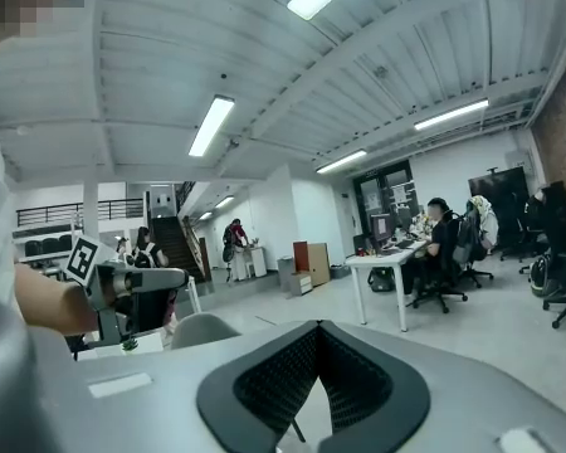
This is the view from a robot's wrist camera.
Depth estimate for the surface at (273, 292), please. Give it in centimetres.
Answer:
396.6 cm
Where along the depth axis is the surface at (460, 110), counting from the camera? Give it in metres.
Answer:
1.670 m
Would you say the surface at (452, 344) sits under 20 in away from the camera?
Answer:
no
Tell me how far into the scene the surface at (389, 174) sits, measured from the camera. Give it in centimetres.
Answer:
430.3 cm
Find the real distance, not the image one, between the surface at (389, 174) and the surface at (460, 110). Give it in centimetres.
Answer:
266.9 cm
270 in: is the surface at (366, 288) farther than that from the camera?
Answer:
no
